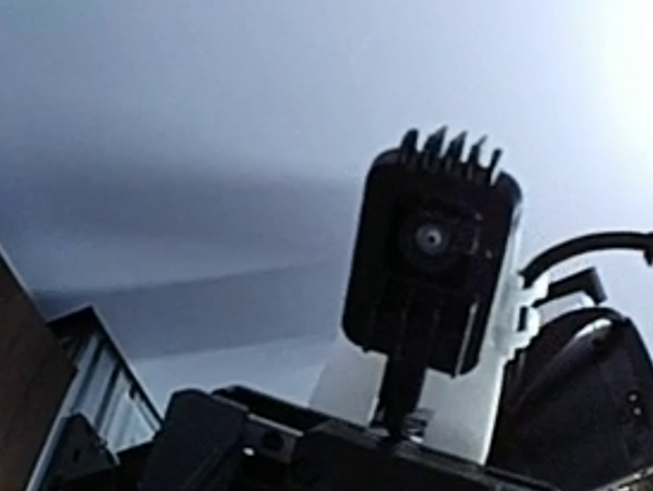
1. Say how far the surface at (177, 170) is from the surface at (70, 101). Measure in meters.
0.108 meters
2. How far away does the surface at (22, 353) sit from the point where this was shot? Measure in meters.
0.601 meters
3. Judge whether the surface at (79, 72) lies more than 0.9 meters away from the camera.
No
